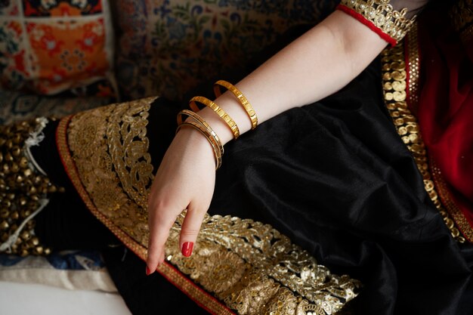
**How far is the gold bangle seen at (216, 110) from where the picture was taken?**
73.9 centimeters.

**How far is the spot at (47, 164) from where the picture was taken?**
85.3 centimeters.

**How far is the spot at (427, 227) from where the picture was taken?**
74.4 centimeters.

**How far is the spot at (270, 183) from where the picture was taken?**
75.5 centimeters.

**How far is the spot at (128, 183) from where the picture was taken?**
79.0 centimeters.

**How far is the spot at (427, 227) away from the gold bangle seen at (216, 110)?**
27.4 centimeters.

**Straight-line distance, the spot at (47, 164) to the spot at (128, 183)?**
13.4 centimeters.

